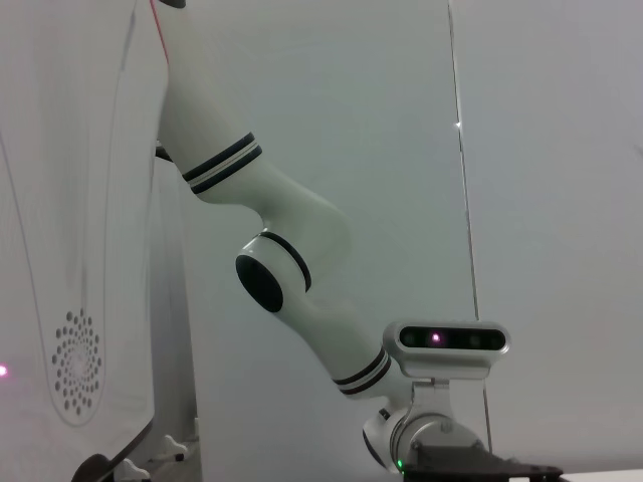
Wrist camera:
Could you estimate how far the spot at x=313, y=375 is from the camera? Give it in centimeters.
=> Around 84.7 centimeters.
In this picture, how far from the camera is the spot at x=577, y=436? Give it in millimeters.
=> Roughly 805 millimeters from the viewpoint.
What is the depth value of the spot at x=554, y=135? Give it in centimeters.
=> It's 80.8 centimeters away.
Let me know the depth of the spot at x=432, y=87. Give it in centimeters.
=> 81.6 centimeters from the camera.
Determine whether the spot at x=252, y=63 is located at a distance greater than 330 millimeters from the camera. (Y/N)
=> Y
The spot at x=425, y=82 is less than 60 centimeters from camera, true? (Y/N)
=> N
